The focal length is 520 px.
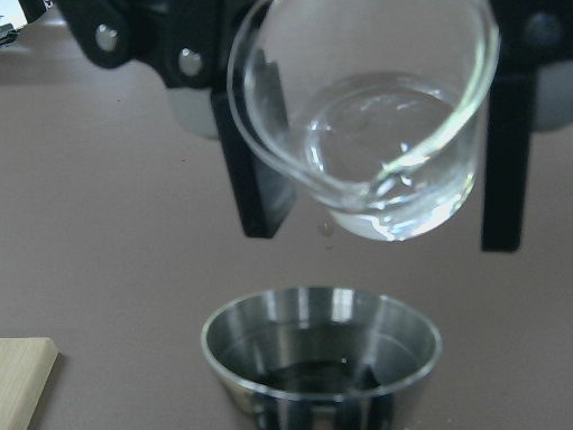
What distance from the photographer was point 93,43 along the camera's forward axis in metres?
0.107

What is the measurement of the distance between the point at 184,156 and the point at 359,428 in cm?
39.4

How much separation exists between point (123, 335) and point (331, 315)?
21.4 centimetres

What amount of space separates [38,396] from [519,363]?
299 millimetres

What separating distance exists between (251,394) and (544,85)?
13.8cm

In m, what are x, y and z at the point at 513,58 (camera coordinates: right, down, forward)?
(0.036, -0.025, 0.084)

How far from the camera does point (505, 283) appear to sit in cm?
37.0

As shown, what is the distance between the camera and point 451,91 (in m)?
0.101

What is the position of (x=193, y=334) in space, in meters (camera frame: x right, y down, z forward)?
(-0.064, 0.082, 0.356)

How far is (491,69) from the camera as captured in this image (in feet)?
0.284

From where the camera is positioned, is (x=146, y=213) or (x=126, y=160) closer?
(x=146, y=213)

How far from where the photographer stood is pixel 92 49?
10.8cm

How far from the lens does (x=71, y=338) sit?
359 millimetres

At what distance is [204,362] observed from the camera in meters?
0.339

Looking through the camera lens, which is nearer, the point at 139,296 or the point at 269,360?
the point at 269,360

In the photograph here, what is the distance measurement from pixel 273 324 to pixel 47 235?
326mm

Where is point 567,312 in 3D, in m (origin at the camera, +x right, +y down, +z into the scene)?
(0.185, 0.065, 0.347)

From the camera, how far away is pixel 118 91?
0.647 metres

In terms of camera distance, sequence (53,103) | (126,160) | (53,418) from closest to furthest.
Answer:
(53,418) → (126,160) → (53,103)

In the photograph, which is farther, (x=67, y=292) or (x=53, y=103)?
(x=53, y=103)

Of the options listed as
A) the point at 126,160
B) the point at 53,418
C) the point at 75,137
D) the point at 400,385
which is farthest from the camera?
the point at 75,137

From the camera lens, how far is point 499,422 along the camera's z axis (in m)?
0.294

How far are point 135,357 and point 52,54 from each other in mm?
583
